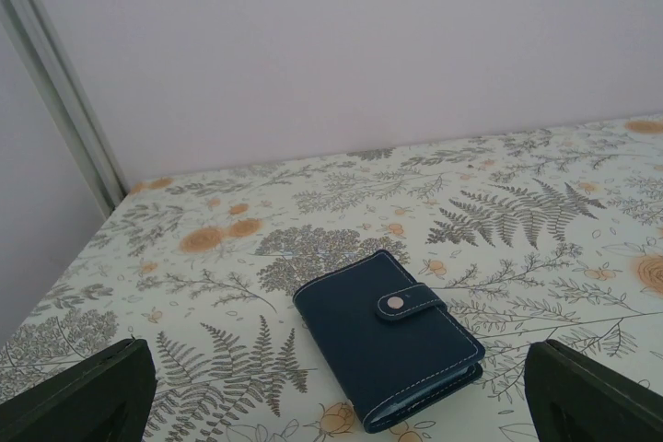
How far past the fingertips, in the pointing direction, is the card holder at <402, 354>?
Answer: approx. 9.4 centimeters
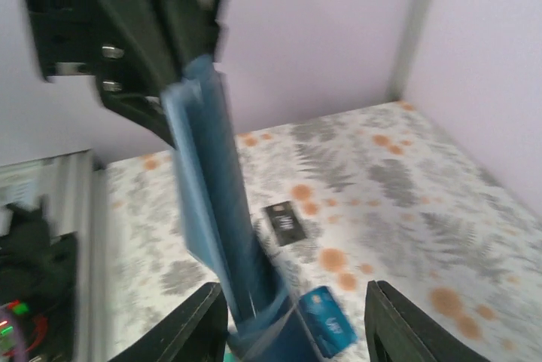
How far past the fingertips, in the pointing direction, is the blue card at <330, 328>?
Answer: approx. 23.8 centimeters
